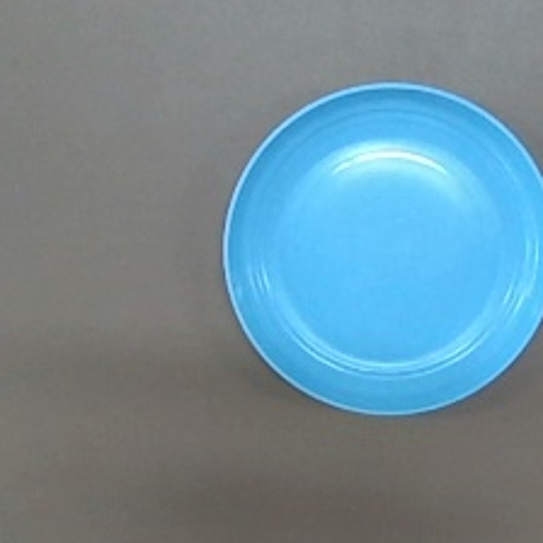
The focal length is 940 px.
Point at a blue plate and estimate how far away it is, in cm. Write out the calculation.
Location: (393, 221)
Edges: (390, 83), (390, 413)
Size in the image = 413 − 83 = 330 px
Actual size ≈ 19.6 cm
Depth = focal length × actual size ÷ size in the image = 940 × 19.6 ÷ 330 = 55.8 cm
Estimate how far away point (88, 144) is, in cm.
56.9
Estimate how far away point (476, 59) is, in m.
0.558
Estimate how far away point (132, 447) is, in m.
0.605
